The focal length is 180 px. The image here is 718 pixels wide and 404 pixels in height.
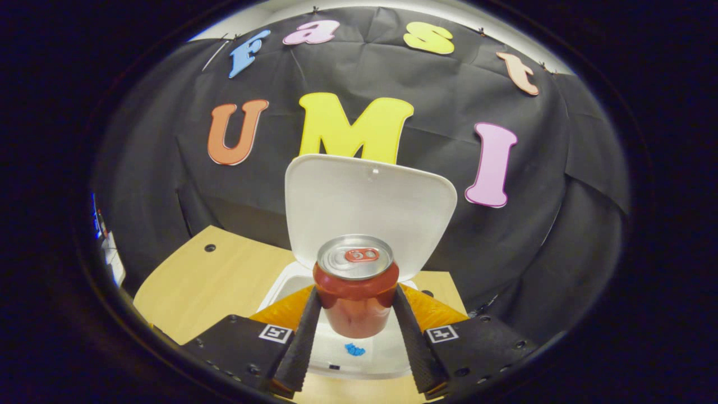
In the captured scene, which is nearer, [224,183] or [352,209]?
[352,209]

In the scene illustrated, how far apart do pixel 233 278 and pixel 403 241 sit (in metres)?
0.581

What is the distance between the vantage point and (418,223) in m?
0.198

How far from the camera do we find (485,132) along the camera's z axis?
404mm

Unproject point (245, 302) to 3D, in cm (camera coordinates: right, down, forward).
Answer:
(-34.4, 31.8, 37.7)

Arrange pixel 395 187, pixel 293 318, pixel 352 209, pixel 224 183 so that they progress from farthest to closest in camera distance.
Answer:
pixel 224 183 > pixel 352 209 > pixel 395 187 > pixel 293 318

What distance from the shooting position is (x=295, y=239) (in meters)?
0.231

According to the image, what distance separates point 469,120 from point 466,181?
0.722 ft

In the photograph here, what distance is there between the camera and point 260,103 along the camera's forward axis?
0.455 m

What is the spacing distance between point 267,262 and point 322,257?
582 millimetres

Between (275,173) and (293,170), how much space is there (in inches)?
17.40

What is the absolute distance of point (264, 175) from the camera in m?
0.555

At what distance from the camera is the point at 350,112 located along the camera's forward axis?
45.6 centimetres

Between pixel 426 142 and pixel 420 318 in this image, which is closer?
pixel 420 318

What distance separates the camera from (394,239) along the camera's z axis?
215 mm

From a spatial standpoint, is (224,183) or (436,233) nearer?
(436,233)

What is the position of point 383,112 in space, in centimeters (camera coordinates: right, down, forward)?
(6.3, -31.0, 44.6)

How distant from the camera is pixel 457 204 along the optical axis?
1.662 feet

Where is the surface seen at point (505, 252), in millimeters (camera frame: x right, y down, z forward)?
(591, 205, 537)

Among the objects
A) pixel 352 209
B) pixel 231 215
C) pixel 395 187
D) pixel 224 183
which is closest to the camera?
pixel 395 187

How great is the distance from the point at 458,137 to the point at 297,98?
518 mm

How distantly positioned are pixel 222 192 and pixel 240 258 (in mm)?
321

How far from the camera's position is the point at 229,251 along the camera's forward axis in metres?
0.563
